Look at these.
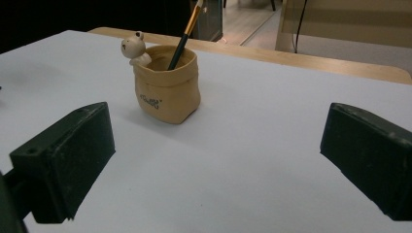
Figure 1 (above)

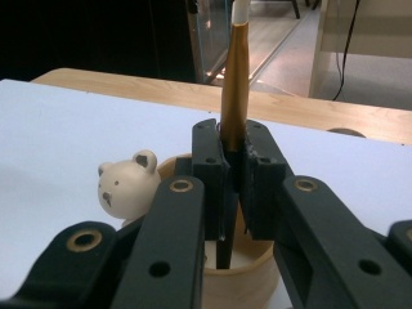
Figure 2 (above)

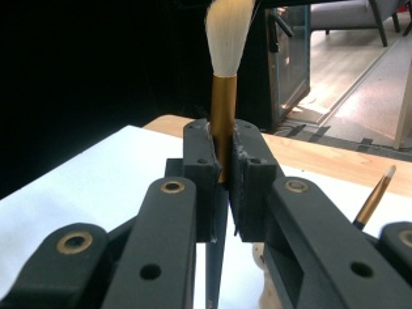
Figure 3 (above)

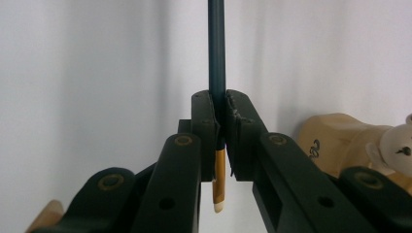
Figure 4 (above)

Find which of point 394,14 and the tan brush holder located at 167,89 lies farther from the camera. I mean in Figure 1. point 394,14
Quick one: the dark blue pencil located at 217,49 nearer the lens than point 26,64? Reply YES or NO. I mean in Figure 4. YES
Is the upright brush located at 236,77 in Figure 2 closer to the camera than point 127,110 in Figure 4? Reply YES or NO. YES
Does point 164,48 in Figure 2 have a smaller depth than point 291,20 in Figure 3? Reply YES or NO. YES
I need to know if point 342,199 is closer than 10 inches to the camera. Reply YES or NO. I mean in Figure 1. YES
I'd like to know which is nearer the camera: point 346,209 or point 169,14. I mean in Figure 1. point 346,209
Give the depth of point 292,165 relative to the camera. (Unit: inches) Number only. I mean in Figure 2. 9.9
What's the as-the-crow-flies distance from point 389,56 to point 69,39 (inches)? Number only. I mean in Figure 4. 11.9
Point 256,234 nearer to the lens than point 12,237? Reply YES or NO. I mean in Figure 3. YES
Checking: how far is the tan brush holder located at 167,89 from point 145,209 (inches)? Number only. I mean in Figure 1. 4.8
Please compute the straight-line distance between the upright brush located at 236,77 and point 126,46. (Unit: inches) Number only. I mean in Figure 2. 55.6
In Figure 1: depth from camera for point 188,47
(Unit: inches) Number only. 20.0
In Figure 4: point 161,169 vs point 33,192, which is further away point 33,192
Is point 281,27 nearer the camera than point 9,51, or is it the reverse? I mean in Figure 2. point 9,51
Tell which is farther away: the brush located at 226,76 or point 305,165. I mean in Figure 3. point 305,165
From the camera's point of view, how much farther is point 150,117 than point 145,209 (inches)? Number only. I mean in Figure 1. 3.8
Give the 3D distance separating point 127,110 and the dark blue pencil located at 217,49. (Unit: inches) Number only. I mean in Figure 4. 4.5
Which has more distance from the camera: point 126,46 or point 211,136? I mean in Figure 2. point 126,46
